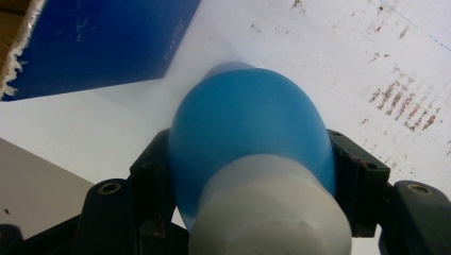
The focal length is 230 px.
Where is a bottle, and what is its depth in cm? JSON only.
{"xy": [224, 130], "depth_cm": 7.5}
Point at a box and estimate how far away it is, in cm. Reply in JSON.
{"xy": [80, 45], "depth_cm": 7.7}
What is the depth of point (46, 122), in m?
0.23
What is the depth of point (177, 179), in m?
0.08
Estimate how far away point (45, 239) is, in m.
0.06
